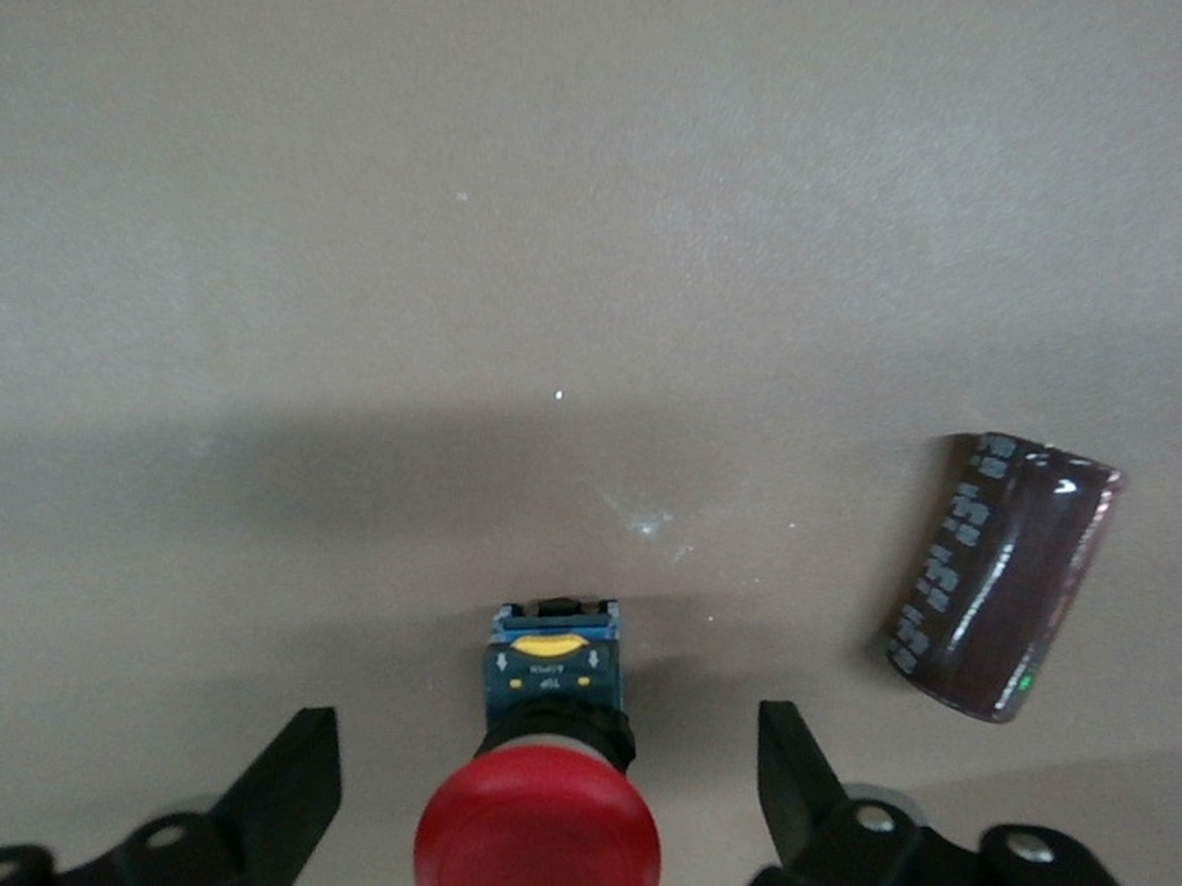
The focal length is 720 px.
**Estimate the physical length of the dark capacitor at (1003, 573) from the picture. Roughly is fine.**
63 mm.

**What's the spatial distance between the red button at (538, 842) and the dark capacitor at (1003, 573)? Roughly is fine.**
119 mm.

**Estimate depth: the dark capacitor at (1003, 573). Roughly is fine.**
161 mm.

